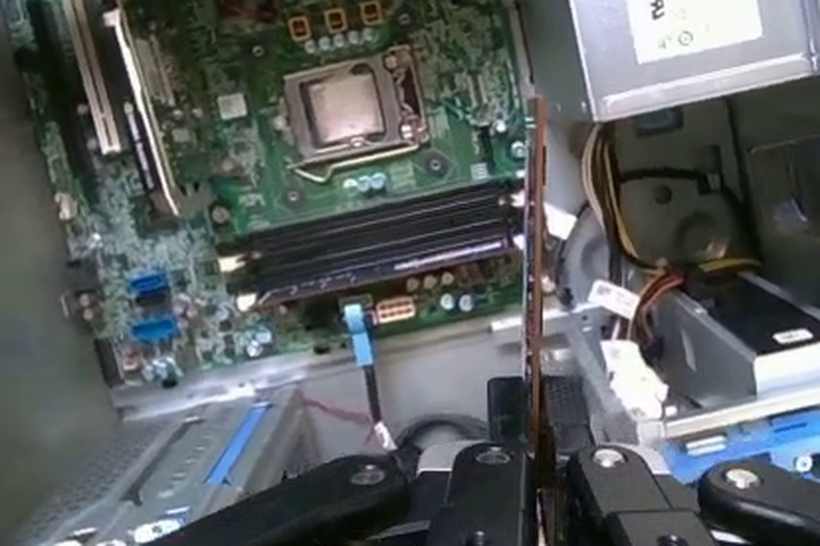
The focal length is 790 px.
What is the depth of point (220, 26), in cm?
39.3
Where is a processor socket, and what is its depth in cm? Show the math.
Pixel: (355, 109)
Opposite edges: (289, 125), (418, 93)
Apparent size = √((418 − 289)² + (125 − 93)²) = 133 px
Real size ≈ 6.7 cm
Depth = focal length × real size / apparent size = 790 × 6.7 / 133 = 39.8 cm
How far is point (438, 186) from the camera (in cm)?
40.5
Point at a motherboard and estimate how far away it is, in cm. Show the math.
Pixel: (276, 84)
Opposite edges: (37, 140), (512, 40)
Apparent size = √((512 − 37)² + (140 − 40)²) = 485 px
Real size ≈ 24.7 cm
Depth = focal length × real size / apparent size = 790 × 24.7 / 485 = 40.2 cm
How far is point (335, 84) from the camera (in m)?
0.393
